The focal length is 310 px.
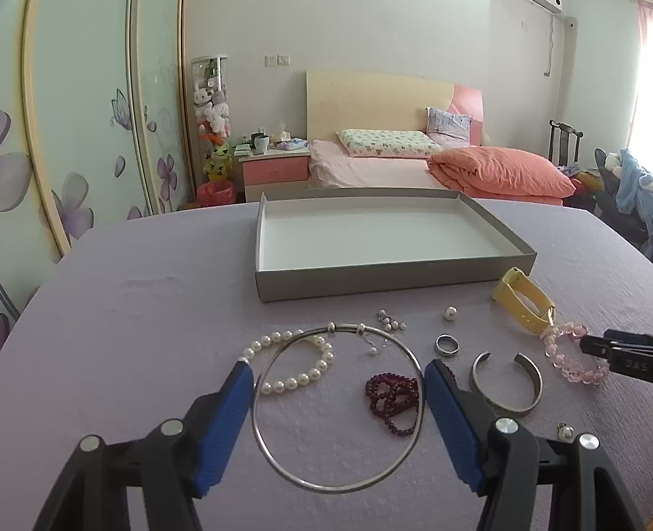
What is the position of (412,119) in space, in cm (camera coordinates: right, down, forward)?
(67.0, -117.7, 218.5)

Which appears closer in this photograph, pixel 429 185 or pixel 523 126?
pixel 429 185

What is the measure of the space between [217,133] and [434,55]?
1799 millimetres

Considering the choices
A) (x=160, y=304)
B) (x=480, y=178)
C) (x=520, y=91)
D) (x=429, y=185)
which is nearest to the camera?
(x=160, y=304)

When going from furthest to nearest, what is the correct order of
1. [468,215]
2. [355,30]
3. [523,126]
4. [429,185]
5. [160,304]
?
1. [523,126]
2. [355,30]
3. [429,185]
4. [468,215]
5. [160,304]

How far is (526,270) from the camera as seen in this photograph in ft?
1.068

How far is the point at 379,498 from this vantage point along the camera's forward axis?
0.468 feet

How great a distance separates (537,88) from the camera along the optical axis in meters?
2.160

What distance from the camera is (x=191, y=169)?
82.76 inches

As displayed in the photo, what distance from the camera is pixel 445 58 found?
1.979 metres

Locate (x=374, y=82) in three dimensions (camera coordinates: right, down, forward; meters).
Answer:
(0.346, -1.385, 2.002)

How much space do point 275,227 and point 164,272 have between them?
15.9 cm

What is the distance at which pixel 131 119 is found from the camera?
1110 millimetres

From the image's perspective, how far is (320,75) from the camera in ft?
6.300

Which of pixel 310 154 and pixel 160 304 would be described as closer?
pixel 160 304

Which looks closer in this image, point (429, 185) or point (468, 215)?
point (468, 215)

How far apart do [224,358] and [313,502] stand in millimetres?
135

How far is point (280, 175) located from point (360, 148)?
563 mm

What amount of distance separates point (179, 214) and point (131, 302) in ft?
0.741

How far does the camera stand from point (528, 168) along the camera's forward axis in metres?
1.245

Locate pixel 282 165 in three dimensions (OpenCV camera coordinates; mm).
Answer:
(-298, -666, 1963)

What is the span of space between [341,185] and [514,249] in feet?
3.825

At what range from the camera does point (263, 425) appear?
186 mm
